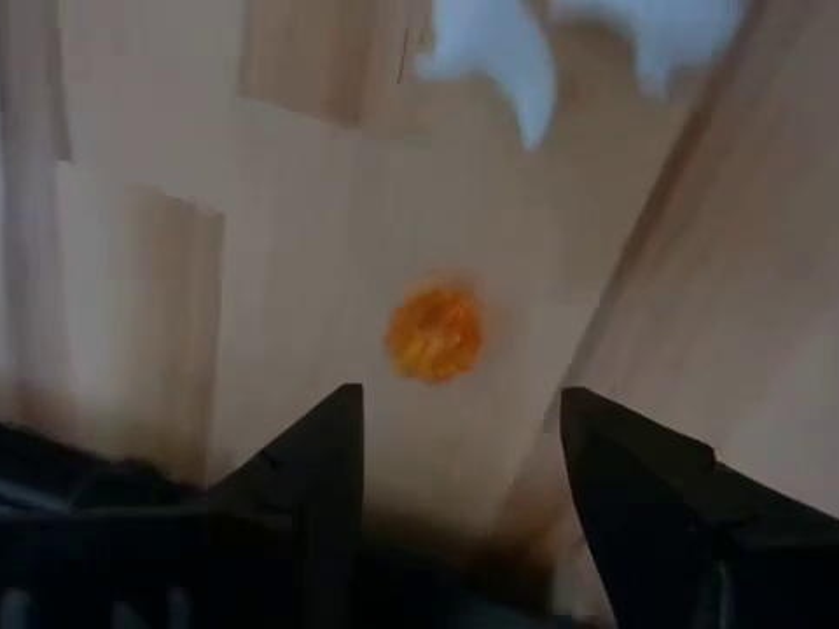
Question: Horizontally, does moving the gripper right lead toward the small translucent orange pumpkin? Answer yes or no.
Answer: no

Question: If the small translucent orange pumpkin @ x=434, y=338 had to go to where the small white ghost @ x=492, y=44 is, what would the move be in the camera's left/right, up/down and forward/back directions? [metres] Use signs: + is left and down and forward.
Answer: [-0.011, -0.058, -0.028]

